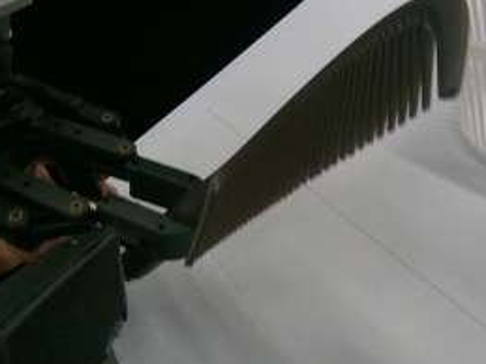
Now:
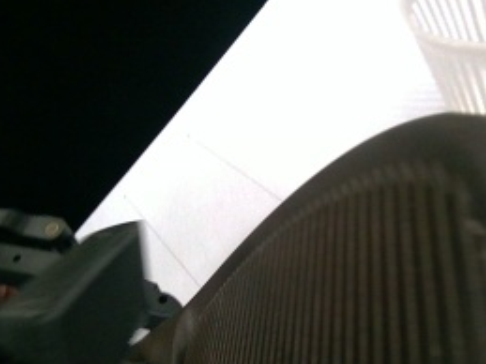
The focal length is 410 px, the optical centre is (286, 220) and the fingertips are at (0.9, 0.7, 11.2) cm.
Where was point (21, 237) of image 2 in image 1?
[83, 118]
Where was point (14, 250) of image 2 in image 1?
[76, 126]
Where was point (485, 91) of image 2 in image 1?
out of view
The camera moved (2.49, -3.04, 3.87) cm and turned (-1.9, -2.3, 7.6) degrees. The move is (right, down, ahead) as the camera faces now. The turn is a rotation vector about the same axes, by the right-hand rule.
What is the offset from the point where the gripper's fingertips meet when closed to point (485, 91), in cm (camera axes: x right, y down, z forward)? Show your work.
Match in image 1: out of view, so can't triangulate
Depth by eye ≈ 18.3 cm
Right of the camera ≈ 9.0 cm
Down from the camera ≈ -5.9 cm
Offset = (right, down, depth) - fingertips = (9.0, -5.9, 18.3) - (0.9, 0.7, 11.2) = (8.1, -6.6, 7.1) cm
If I closed now, would that point be between the fingertips? no
